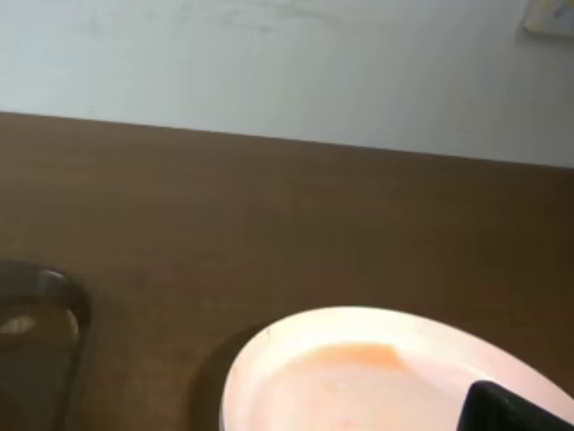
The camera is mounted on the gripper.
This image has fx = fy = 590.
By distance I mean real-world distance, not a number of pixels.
Measured point to point, point <368, 172> and point <440, 368> are 27.7 cm apart.
The camera is separated from point <516, 402> by 9.1 cm.
Of point <368, 172> and point <125, 267>, the one with the larger depth is point <368, 172>.
The range from the camera to point <366, 167> is 61.9 cm.
Point <440, 368> lies at roughly 36.2 cm from the camera.
The estimated depth of point <86, 174> from the camera is 49.8 cm.
The camera is separated from point <544, 40> by 62.8 cm.
The distance of point <516, 402> from point <86, 174> is about 46.2 cm.
